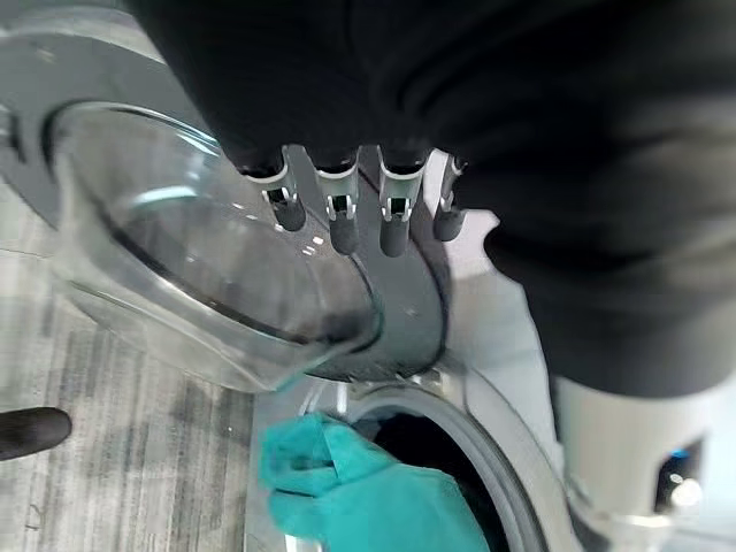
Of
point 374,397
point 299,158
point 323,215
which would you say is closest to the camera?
point 299,158

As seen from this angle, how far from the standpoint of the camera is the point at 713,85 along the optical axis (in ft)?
0.146

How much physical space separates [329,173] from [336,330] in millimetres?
246

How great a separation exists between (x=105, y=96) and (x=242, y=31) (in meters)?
0.205

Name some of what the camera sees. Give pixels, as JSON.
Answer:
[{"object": "teal cloth", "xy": [346, 489]}]

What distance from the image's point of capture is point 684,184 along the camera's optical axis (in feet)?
0.170

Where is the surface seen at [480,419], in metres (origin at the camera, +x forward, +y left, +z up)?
(0.378, -0.109, -0.128)

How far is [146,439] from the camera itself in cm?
61.3

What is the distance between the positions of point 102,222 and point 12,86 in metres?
0.102

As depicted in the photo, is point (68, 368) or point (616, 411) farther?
point (68, 368)

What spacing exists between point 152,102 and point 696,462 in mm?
274

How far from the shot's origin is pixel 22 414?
1.627 ft

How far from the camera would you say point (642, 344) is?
6.8 cm

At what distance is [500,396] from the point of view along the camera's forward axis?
1.196 feet

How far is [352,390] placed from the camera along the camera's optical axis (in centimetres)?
52.8

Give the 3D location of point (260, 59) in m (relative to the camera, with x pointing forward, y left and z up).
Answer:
(0.065, 0.021, 0.043)

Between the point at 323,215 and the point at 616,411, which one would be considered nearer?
the point at 616,411

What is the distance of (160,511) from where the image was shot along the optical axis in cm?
61.3
